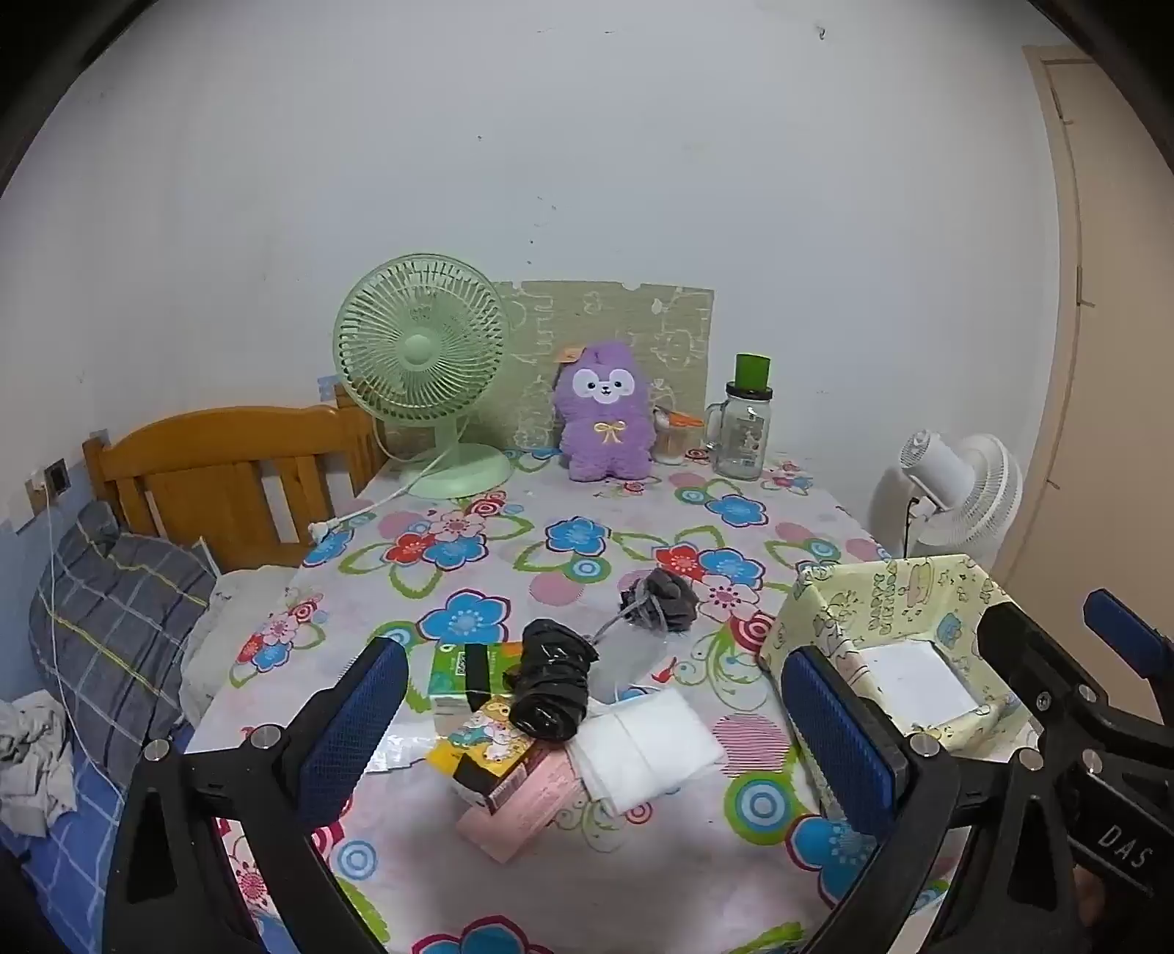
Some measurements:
Question: Is the purple plush toy more than 10 cm wide? (yes/no)
Answer: yes

Question: Seen from the camera, does the green lid have to move closer or farther to get over to the pink packet?
Answer: closer

Question: In terms of the image's left and right, which way does the yellow cartoon tissue pack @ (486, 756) go to reach the green lid?
Answer: right

